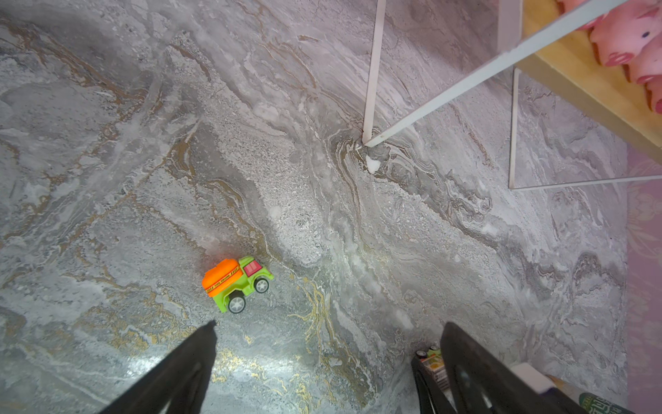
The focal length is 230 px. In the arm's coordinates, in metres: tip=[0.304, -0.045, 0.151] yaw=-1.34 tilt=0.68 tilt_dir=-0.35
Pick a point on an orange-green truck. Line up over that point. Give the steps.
Orange-green truck: at (233, 279)
Where the gripper would land: (274, 278)
Error right in the picture ≈ -0.033 m
Error up in the picture ≈ 0.001 m
Picture right, in the arm's axes = (cos(yaw), sin(yaw)) = (cos(-1.34), sin(-1.34)) = (0.229, -0.973)
Picture up, in the arm's axes = (-sin(yaw), cos(yaw)) = (0.973, 0.229)
Move = error right * picture right + error up * picture up = -0.033 * (0.229, -0.973) + 0.001 * (0.973, 0.229) = (-0.007, 0.032) m
Goal = tip + move = (0.304, -0.045) + (-0.007, 0.032) = (0.297, -0.013) m
Length of the move = sqrt((-0.007)^2 + 0.032^2) = 0.033 m
Already lined up (within 0.02 m)? 0.033 >= 0.02, so no
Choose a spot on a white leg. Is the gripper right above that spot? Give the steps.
White leg: at (490, 69)
Where the gripper would land: (274, 278)
Error right in the picture ≈ 0.103 m
Error up in the picture ≈ 0.130 m
Picture right, in the arm's axes = (cos(yaw), sin(yaw)) = (cos(-1.34), sin(-1.34)) = (0.229, -0.973)
Picture up, in the arm's axes = (-sin(yaw), cos(yaw)) = (0.973, 0.229)
Move = error right * picture right + error up * picture up = 0.103 * (0.229, -0.973) + 0.130 * (0.973, 0.229) = (0.150, -0.070) m
Goal = tip + move = (0.304, -0.045) + (0.150, -0.070) = (0.454, -0.115) m
Length of the move = sqrt(0.150^2 + (-0.070)^2) = 0.166 m
Lined up (within 0.02 m)? 0.166 >= 0.02, so no
